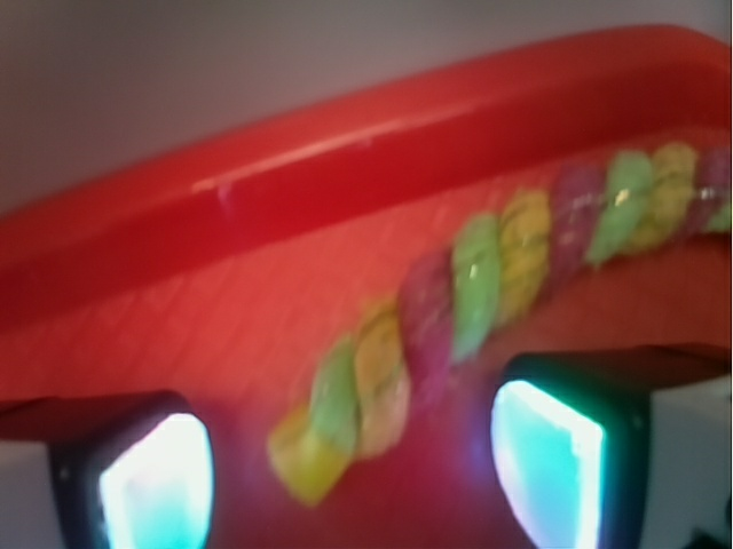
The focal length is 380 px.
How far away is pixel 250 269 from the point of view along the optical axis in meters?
0.081

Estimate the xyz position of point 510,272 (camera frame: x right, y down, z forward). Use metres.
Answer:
(0.029, -0.001, 0.068)

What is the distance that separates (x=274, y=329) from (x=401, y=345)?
2.7cm

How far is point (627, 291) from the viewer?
7.5 centimetres

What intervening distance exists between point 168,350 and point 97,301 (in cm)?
2.1

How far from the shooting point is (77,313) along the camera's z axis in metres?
0.083

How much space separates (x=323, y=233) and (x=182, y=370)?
0.041 metres

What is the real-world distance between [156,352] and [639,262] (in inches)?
4.12

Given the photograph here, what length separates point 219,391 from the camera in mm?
77

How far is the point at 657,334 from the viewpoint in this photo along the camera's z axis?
73 millimetres

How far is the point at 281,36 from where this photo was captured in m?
0.081

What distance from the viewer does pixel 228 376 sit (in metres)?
0.078

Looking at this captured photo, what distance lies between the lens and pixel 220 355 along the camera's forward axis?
3.09 inches

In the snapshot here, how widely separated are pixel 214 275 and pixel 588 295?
0.078 meters

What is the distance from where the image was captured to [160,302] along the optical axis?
82 millimetres

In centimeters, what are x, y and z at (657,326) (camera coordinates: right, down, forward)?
(6.4, 1.0, 7.4)

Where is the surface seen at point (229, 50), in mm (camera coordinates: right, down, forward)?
(-26, -51, 82)
